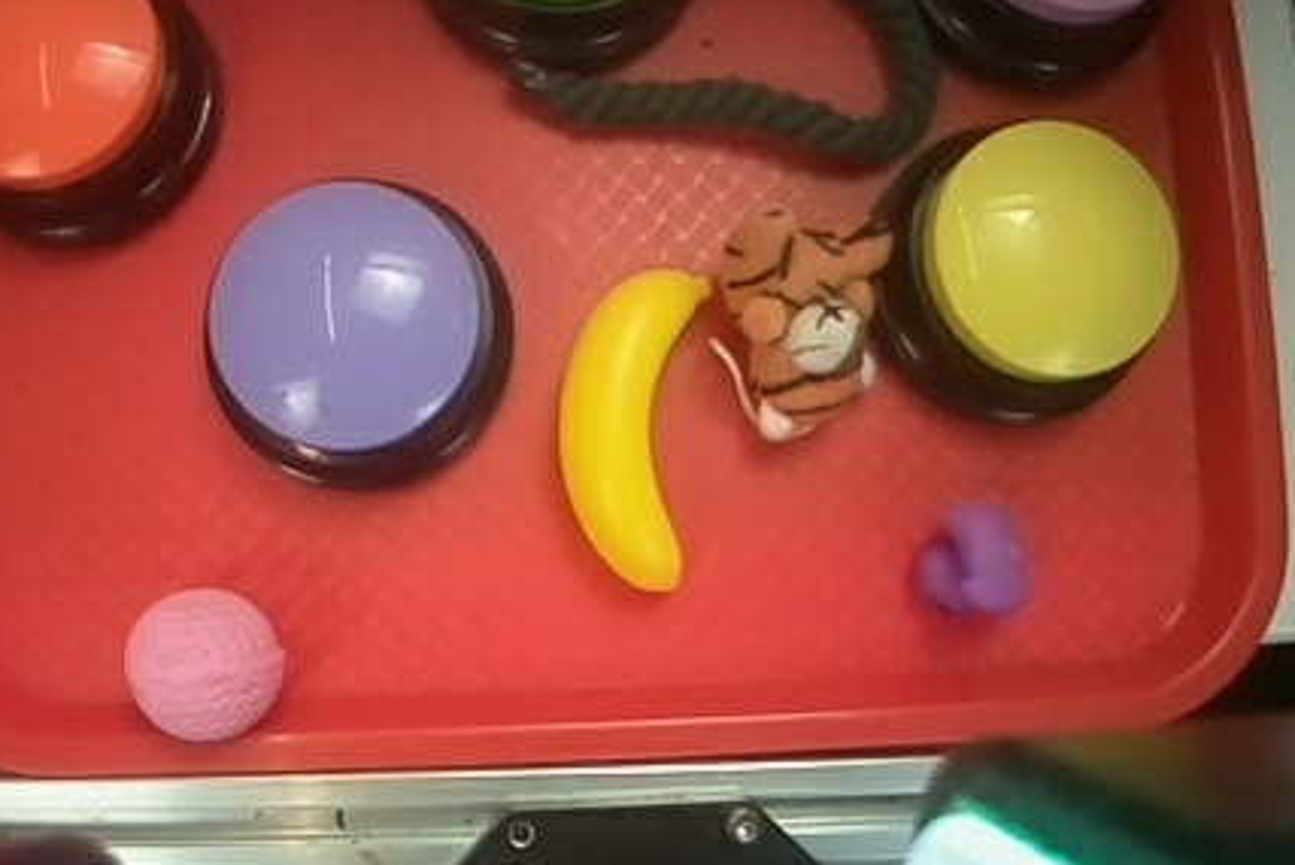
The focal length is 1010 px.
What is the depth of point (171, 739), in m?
0.29
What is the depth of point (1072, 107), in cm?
29.9
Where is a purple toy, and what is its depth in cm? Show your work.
Position in the image: (975, 566)
Edges: (917, 561), (1029, 561)
Apparent size = 1029 - 917 = 112 px
Actual size ≈ 3.0 cm
Depth = focal length * actual size / apparent size = 1010 * 3.0 / 112 = 27.1 cm
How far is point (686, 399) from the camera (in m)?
0.30
